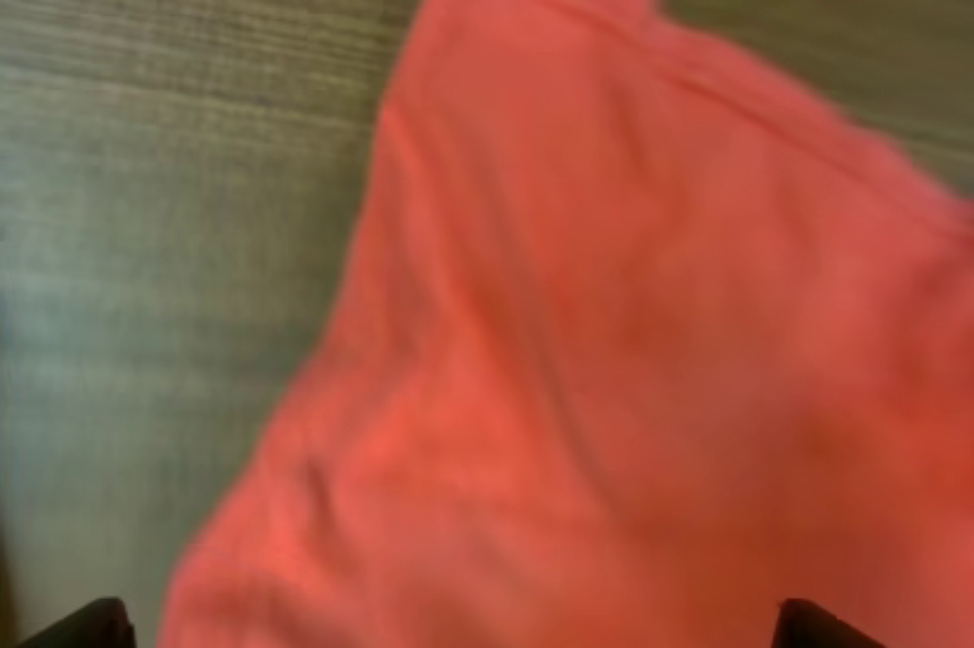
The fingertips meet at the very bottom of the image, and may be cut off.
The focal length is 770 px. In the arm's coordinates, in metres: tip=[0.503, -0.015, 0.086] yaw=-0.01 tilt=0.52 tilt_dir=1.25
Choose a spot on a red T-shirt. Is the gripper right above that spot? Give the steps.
Red T-shirt: pixel (651, 412)
Where the gripper would land: (387, 515)
Gap right in the image ≈ 0.070 m
Gap up in the image ≈ 0.026 m
Image right, in the arm's axes = (cos(yaw), sin(yaw)) = (cos(-0.01), sin(-0.01)) = (1.000, -0.010)
Image up, in the arm's axes = (-sin(yaw), cos(yaw)) = (0.010, 1.000)
Move = gap right × image right + gap up × image up = 0.070 × (1.000, -0.010) + 0.026 × (0.010, 1.000) = (0.070, 0.025) m
Goal = tip + move = (0.503, -0.015) + (0.070, 0.025) = (0.573, 0.010) m
Length of the move = √(0.070² + 0.025²) = 0.074 m
Lined up (within 0.02 m)? 0.074 ≥ 0.02, so no
